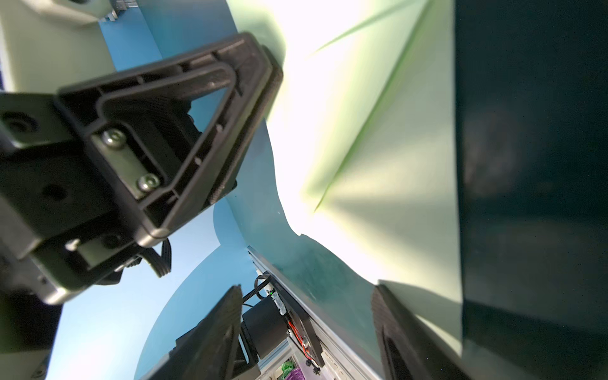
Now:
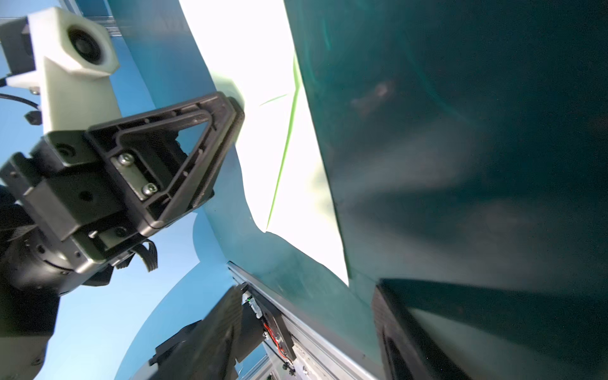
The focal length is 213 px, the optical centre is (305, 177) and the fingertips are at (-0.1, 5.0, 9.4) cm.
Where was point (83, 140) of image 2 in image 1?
[51, 109]
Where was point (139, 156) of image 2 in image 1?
[134, 135]
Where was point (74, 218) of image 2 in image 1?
[33, 228]
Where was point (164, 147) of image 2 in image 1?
[172, 123]
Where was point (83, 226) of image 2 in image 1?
[49, 239]
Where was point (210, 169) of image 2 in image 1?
[233, 154]
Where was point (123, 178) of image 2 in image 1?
[109, 166]
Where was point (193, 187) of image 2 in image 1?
[210, 179]
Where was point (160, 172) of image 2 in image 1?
[164, 158]
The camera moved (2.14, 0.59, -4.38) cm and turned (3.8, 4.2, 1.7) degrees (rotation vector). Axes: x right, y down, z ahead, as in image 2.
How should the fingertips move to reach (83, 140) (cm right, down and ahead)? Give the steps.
Same point in image 1: (51, 109)
Lens distortion: small
Corrected for the turn = (51, 109) rotated by (-3.8, -4.2, -1.7) degrees = (13, 127)
Shift in x = 13 - 83 = -70 px
Pixels from centre = 13 - 305 = -292 px
Depth = (focal length * move right - pixels from centre * move ahead) / shift = (213 * 2.14 - (-292) * (-4.38)) / (-70) = (455.82 - 1278.96) / (-70) = -823.14 / (-70) = 11.8 cm
Right of the camera = (x - centre x) * depth / focal length = (83 - 305) * 11.8 / 213 = -12.3 cm
Down from the camera = (y - centre y) * depth / focal length = (140 - 177) * 11.8 / 213 = -2.0 cm
Offset = (right, down, depth) - fingertips = (-12.3, -2.0, 11.8) - (-0.1, 5.0, 9.4) = (-12.2, -7.0, 2.4) cm
Between the fingers? no
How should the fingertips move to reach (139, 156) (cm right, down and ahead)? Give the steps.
Same point in image 1: (134, 135)
Lens distortion: small
Corrected for the turn = (134, 135) rotated by (-3.8, -4.2, -1.7) degrees = (108, 153)
Shift in x = 108 - 139 = -31 px
Pixels from centre = 108 - 305 = -197 px
Depth = (focal length * move right - pixels from centre * move ahead) / shift = (213 * 2.14 - (-197) * (-4.38)) / (-31) = (455.82 - 862.86) / (-31) = -407.04 / (-31) = 13.1 cm
Right of the camera = (x - centre x) * depth / focal length = (139 - 305) * 13.1 / 213 = -10.2 cm
Down from the camera = (y - centre y) * depth / focal length = (156 - 177) * 13.1 / 213 = -1.3 cm
Offset = (right, down, depth) - fingertips = (-10.2, -1.3, 13.1) - (-0.1, 5.0, 9.4) = (-10.1, -6.3, 3.7) cm
Between the fingers? no
